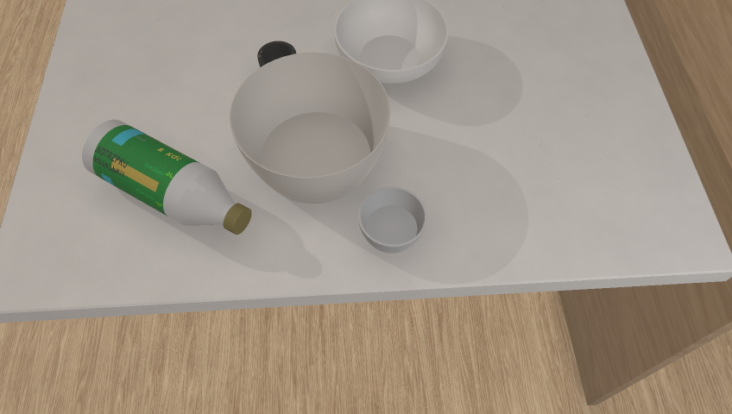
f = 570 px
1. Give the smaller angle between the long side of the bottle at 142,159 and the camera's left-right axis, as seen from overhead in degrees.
30 deg
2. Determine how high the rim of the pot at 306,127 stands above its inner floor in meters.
0.080m
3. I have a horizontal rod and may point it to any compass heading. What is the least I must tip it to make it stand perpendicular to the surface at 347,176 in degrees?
6 deg
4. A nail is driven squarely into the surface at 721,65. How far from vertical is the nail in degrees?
90 deg
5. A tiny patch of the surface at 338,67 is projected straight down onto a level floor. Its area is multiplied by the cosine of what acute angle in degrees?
83 deg
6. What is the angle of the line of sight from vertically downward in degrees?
30 deg
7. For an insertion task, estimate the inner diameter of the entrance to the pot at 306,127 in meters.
0.165m
